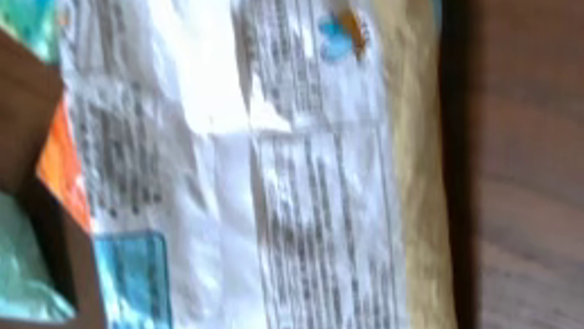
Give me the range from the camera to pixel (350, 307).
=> 223 mm
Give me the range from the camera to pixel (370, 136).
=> 208 mm
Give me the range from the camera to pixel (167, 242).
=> 245 mm
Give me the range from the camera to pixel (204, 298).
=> 244 mm
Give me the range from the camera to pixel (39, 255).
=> 355 mm
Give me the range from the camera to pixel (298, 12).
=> 204 mm
